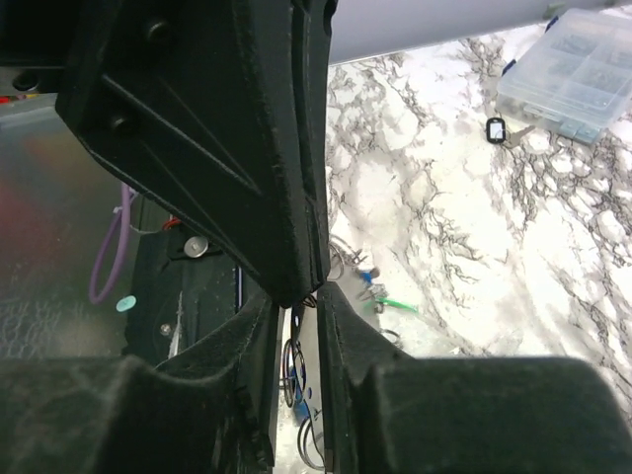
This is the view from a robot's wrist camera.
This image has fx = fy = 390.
> Let me know the depth of point 496,328. (Unit: millimeters)
Approximately 355 mm.
> Could you tell me how far apart point 250,205 and point 363,40 really are? (Unit: millimeters)
Approximately 650 mm.
> Give me the depth of point 363,40. (Unit: millimeters)
Approximately 656 mm.
> what is distance of point 596,342 to the camera
(Unit: millimeters)
Approximately 335 mm.
> Tell me the distance from the viewpoint to point 250,205. (Unit: millimeters)
Approximately 104 mm.
> Need to know if point 449,82 is further from the camera than point 255,236. Write 1 for yes and 0 for no.
1
> What's the depth to point 220,300? (Unit: millimeters)
Approximately 420 mm.
